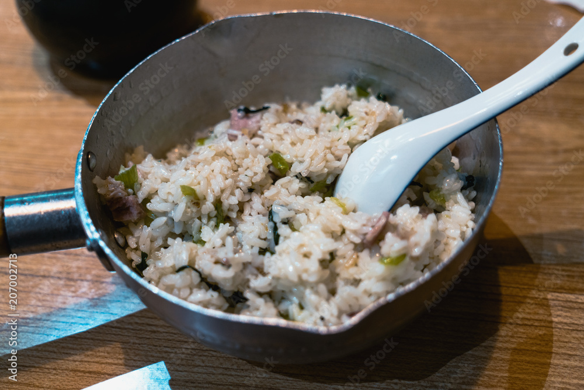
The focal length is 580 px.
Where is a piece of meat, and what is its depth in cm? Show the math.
Location: (122, 202)
Edge pixels: (105, 180), (136, 220)
Size in the image = sqrt((136 - 105)^2 + (220 - 180)^2) = 51 px
Actual size: about 2.0 cm
Depth = focal length * actual size / size in the image = 580 * 2.0 / 51 = 22.7 cm
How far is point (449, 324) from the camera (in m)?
0.230
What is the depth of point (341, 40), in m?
0.268
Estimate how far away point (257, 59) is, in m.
0.279
